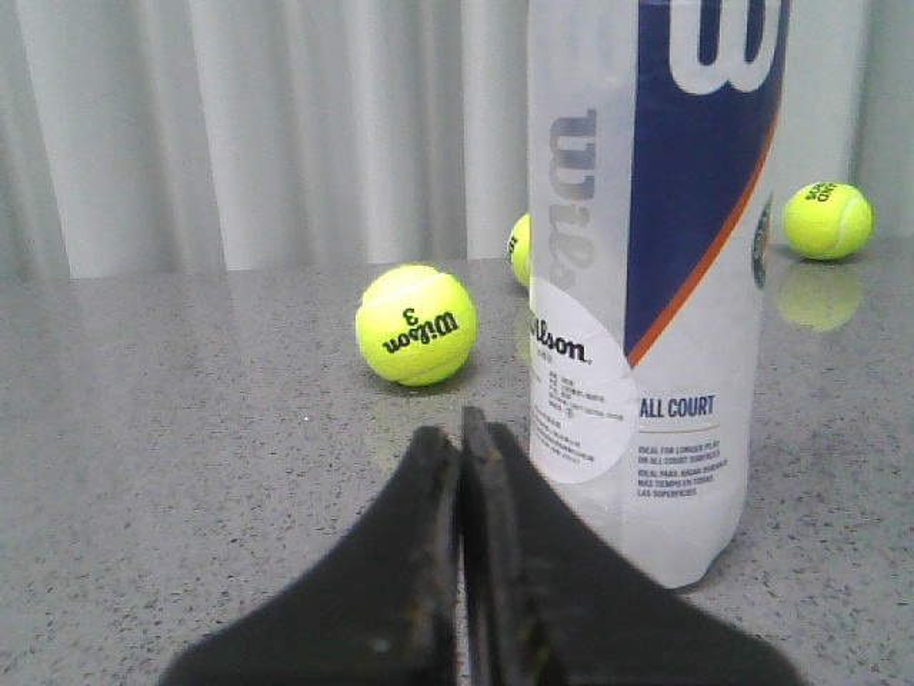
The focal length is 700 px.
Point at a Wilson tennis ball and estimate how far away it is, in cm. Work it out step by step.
Pixel: (519, 242)
Opposite edges: (518, 220), (518, 279)
Span in pixels = 279 - 220 = 59 px
True span ≈ 4.5 cm
Distance = focal length × true span / span in pixels = 700 × 4.5 / 59 = 53.4 cm
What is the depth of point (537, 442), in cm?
24.3
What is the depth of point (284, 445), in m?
0.339
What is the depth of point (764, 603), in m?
0.228
